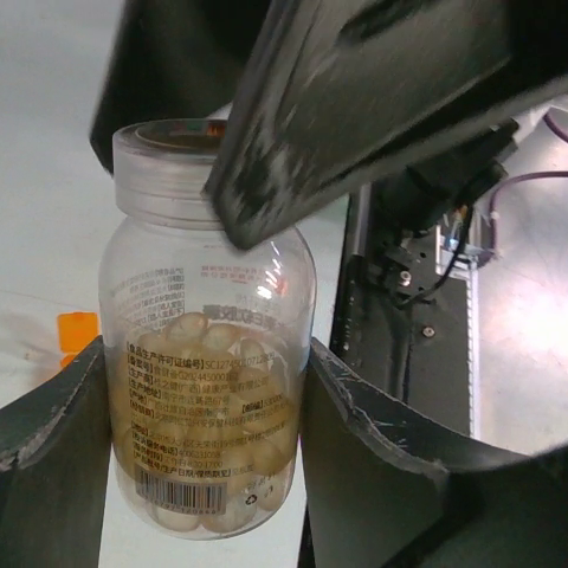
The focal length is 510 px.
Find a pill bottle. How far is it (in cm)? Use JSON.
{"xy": [206, 304], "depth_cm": 10.0}
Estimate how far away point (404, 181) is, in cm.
47.4
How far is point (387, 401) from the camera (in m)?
0.10
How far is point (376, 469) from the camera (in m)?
0.07
